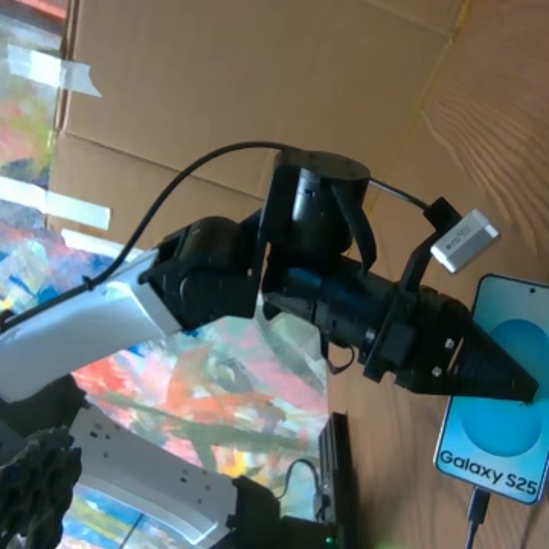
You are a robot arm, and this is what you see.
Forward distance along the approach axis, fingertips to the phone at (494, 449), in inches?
7.1 in.
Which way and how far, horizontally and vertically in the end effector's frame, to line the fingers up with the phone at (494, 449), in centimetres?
Right 13.3 cm; down 17.5 cm.
